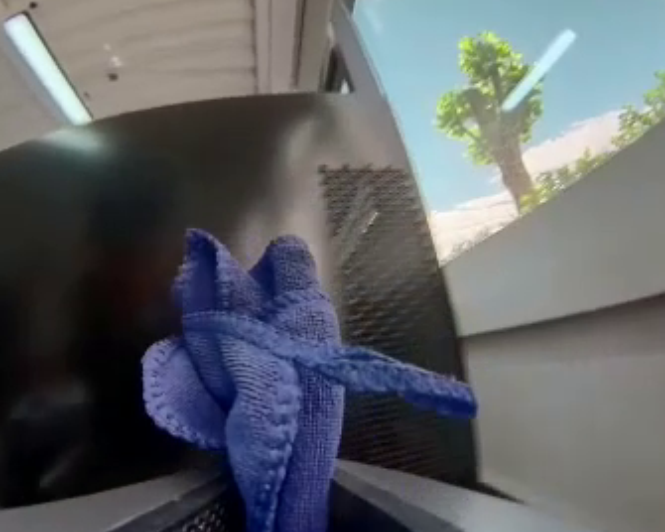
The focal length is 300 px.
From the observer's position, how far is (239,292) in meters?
0.094

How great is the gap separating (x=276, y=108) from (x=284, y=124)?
0.66 inches

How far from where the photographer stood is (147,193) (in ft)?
0.549

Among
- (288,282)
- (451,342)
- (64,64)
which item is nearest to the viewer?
(288,282)

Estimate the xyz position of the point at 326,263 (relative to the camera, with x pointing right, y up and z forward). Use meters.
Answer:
(-0.003, 0.002, 0.168)

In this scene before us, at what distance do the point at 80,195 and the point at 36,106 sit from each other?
3.470 m

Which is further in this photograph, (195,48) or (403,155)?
(195,48)

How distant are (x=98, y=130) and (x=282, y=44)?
2.545 meters

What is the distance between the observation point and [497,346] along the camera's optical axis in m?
0.337

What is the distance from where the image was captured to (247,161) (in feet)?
0.596

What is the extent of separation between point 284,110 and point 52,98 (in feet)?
9.716

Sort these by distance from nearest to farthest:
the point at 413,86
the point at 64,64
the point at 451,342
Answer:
the point at 451,342, the point at 413,86, the point at 64,64

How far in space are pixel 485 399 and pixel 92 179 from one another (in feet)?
1.565

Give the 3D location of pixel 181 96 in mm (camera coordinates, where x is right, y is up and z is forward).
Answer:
(-1418, 1730, 2578)

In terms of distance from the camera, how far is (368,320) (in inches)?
6.37

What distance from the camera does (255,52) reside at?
7.801 ft

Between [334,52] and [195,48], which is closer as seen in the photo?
[334,52]

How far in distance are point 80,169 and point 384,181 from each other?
8.24 inches

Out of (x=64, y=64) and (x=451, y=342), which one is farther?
(x=64, y=64)

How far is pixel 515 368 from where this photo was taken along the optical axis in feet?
1.007

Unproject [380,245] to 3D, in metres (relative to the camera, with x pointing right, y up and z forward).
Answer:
(0.028, 0.012, 0.177)

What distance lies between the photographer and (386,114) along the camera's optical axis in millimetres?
213

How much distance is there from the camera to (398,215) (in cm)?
18.5
